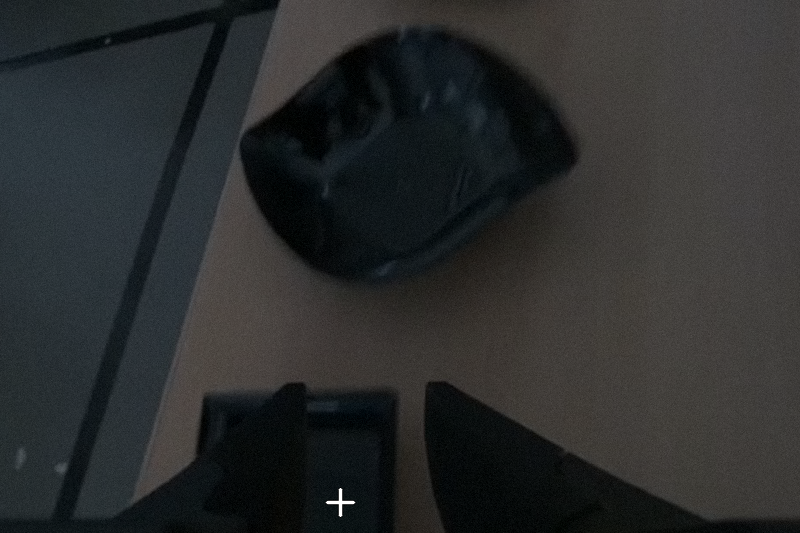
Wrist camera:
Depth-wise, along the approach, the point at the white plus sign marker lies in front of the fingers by 3.1 centimeters.
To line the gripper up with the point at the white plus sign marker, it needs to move 0.4 centimeters to the left.
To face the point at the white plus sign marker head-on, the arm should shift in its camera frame down.
